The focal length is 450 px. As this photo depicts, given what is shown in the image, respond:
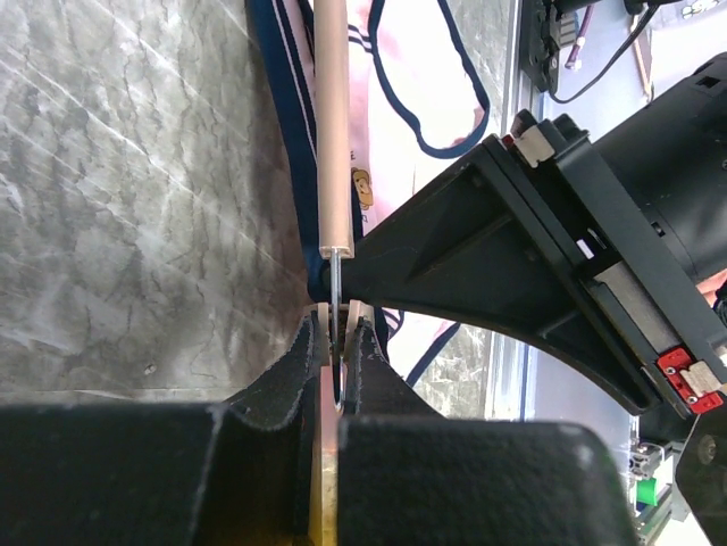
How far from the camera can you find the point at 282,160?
0.20 m

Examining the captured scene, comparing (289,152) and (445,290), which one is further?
(289,152)

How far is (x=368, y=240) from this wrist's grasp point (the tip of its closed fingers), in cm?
3.6

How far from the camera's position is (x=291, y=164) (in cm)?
20.1

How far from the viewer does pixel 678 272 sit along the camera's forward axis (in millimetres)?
119

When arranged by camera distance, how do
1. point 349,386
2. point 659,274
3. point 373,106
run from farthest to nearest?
point 373,106, point 659,274, point 349,386

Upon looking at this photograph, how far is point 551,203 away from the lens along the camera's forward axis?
137 millimetres

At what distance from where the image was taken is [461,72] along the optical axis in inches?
12.61

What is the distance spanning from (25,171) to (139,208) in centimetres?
3.4

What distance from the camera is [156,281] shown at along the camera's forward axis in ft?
0.53

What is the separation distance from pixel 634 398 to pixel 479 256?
65 mm

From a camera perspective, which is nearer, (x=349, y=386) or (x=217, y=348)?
(x=349, y=386)

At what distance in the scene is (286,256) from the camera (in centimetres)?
20.6

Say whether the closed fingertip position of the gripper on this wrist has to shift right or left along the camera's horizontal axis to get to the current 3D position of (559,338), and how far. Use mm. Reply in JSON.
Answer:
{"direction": "right", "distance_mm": 71}

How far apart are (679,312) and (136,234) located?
17.3 centimetres

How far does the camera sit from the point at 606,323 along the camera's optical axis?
0.14 meters

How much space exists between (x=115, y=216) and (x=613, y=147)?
0.17 metres

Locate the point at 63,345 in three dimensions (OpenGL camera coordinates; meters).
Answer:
(-0.096, -0.022, -0.141)

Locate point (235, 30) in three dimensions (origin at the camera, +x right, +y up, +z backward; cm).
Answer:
(-5.3, 10.4, -18.6)

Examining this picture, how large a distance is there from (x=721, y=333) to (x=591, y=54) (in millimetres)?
542

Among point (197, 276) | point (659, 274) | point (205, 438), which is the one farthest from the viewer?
point (197, 276)

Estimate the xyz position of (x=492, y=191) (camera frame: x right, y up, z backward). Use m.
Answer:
(0.042, 0.027, -0.143)

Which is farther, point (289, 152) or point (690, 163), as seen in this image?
point (289, 152)

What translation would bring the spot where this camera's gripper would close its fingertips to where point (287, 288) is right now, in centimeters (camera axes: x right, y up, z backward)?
(-2.8, 1.2, -5.7)

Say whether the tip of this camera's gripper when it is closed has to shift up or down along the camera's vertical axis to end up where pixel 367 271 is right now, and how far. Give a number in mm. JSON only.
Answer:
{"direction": "up", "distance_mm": 19}

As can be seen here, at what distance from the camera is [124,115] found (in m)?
0.15

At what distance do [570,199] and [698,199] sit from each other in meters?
0.03
